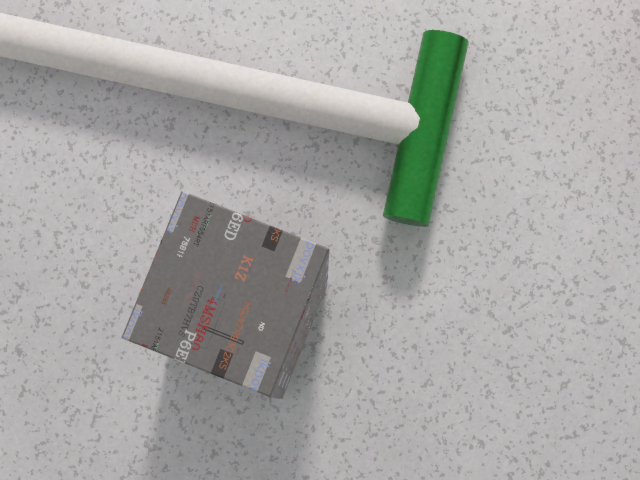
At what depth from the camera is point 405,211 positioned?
2.668ft

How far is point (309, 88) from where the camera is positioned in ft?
2.703

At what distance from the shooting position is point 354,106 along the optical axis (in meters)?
0.821

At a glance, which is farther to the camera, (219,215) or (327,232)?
(327,232)

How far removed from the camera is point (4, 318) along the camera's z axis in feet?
2.733

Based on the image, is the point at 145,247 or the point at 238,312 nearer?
the point at 238,312

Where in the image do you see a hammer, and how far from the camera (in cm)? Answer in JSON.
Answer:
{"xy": [278, 95], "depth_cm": 82.2}

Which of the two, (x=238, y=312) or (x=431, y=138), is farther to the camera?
(x=431, y=138)

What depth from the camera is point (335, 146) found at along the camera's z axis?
84.4 cm

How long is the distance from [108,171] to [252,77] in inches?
4.00

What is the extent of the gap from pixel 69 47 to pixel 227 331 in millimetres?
264

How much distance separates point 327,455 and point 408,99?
209 mm

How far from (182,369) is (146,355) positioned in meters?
0.022

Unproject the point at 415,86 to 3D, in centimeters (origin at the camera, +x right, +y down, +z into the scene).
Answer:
(5.5, -8.8, 82.8)

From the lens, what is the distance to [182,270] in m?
0.637

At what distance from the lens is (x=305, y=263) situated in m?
0.637

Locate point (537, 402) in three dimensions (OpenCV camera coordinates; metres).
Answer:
(0.125, 0.093, 0.827)

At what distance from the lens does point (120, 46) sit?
0.827 m
